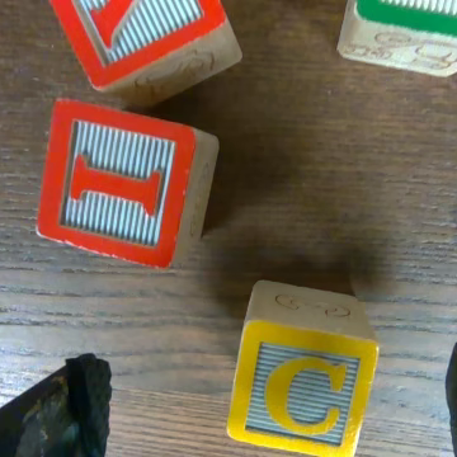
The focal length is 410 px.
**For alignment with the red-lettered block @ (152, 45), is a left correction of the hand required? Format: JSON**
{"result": true}

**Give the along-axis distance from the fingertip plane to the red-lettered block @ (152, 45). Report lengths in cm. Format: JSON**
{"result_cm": 2.0}

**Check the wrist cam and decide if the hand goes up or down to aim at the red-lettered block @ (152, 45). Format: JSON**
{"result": "up"}

